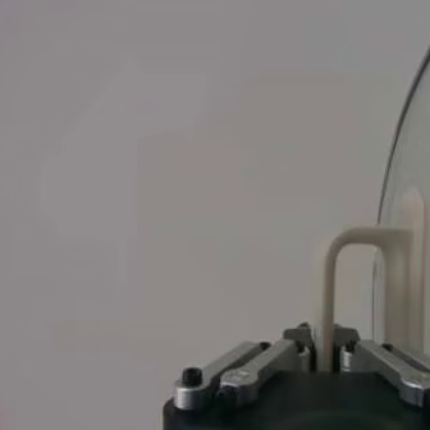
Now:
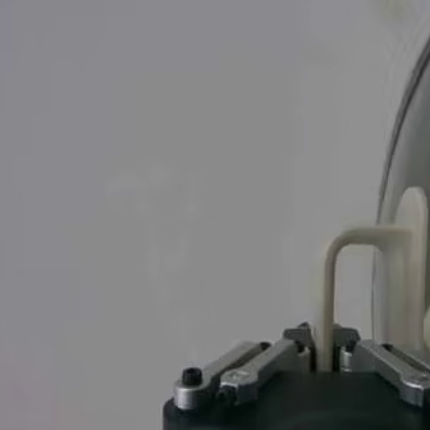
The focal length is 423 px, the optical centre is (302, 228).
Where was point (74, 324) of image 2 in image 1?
[159, 50]
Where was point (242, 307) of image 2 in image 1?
[311, 30]
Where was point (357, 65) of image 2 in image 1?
out of view
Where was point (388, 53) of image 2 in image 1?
out of view
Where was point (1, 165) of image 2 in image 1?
out of view
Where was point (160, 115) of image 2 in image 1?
out of view
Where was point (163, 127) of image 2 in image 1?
out of view
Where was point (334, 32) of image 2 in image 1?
out of view
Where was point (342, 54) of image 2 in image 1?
out of view
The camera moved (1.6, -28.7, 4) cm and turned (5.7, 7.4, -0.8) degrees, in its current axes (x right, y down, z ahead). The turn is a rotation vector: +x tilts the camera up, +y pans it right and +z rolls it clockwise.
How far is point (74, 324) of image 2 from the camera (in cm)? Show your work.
Match in image 1: (159, 50)
Lens distortion: small
Without the rotation = (159, 50) rotated by (-5.7, -7.4, 0.8) degrees = (104, 87)
Disparity in y = 87 - 324 = -237 px
Pixels from centre = 87 - 228 = -141 px
Depth = (focal length * move down - pixels from centre * move ahead) / disparity = (423 * (-28.7) - (-141) * 4) / (-237) = (-12140.1 - (-564)) / (-237) = -11576.1 / (-237) = 48.8 cm
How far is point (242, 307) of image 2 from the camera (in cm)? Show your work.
Match in image 1: (311, 30)
Lens distortion: small
Without the rotation = (311, 30) rotated by (-5.7, -7.4, 0.8) degrees = (259, 78)
Disparity in y = 78 - 307 = -229 px
Pixels from centre = 78 - 228 = -150 px
Depth = (focal length * move down - pixels from centre * move ahead) / disparity = (423 * (-28.7) - (-150) * 4) / (-229) = (-12140.1 - (-600)) / (-229) = -11540.1 / (-229) = 50.4 cm
